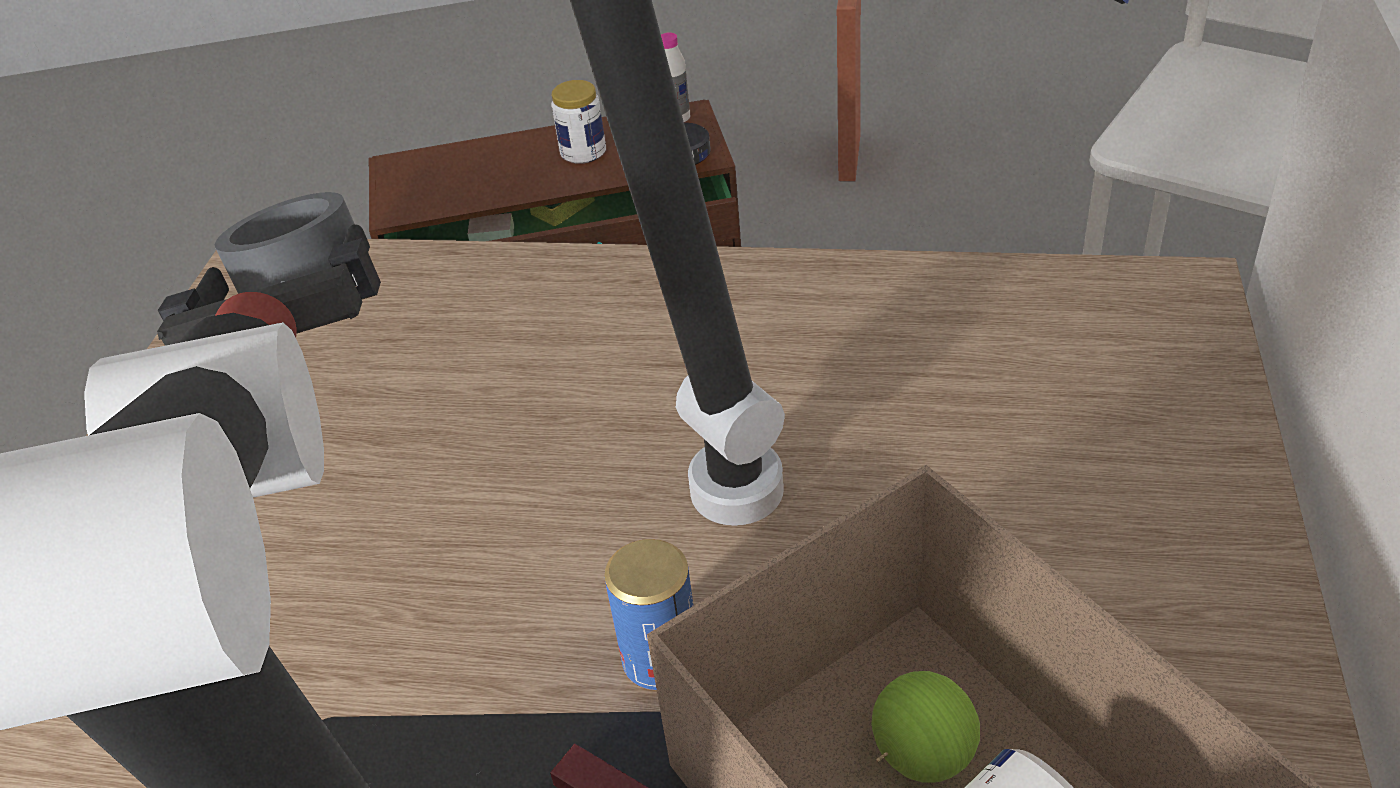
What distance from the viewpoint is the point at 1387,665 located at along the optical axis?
995 mm

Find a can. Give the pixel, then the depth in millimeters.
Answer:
(645, 599), 982 millimeters

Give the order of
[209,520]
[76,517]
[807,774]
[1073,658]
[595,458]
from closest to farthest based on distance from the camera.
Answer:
[76,517], [209,520], [1073,658], [807,774], [595,458]

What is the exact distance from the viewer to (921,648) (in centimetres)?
106.9

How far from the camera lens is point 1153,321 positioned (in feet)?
4.438

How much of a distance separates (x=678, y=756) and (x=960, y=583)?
0.260 metres

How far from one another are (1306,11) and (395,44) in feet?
7.397

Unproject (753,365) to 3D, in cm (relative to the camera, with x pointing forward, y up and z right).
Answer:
(135.3, 3.0, 5.6)

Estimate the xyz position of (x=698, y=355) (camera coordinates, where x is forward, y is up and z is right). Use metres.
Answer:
(1.059, 0.032, -0.001)

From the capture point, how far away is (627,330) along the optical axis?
55.62 inches

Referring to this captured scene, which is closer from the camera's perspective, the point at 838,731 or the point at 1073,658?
the point at 1073,658

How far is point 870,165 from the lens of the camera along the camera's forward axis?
2.778 meters

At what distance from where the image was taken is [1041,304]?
4.554ft

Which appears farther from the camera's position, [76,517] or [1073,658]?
[1073,658]

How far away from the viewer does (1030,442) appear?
1238mm

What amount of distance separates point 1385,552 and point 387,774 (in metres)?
0.810

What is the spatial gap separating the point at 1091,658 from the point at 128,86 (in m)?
3.154

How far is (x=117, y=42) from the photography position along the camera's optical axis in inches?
135.11
